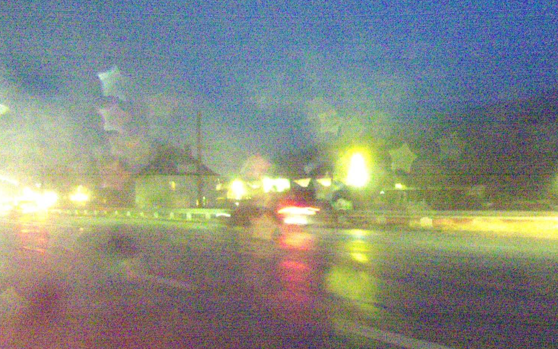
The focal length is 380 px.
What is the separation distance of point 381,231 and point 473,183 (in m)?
43.1

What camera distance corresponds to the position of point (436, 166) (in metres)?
54.6

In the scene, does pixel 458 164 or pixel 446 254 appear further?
pixel 458 164

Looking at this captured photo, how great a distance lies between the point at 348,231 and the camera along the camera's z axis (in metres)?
14.9

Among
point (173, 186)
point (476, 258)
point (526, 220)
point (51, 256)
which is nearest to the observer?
point (476, 258)

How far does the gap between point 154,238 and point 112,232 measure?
3.87 metres

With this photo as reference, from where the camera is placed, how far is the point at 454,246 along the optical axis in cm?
1016

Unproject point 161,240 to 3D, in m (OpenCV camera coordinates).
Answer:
(-4.04, 2.22, 13.11)

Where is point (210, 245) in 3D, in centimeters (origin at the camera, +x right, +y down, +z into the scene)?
(-205, 206, 1128)

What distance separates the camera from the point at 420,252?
928 centimetres

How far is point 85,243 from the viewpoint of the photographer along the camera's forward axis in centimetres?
1274

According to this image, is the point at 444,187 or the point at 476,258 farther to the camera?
the point at 444,187

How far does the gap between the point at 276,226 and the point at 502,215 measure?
27.7ft

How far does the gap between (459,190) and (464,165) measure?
3431 mm

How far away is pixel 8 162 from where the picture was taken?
150 feet

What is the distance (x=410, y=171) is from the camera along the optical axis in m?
55.5

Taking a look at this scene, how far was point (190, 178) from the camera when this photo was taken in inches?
3108

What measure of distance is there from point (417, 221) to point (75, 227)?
56.2 ft

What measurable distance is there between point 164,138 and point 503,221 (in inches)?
563

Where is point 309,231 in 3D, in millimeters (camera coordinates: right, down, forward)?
(1289, 2333, 15914)

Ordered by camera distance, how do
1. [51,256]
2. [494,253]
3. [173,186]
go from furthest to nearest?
[173,186], [51,256], [494,253]

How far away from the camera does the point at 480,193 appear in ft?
196
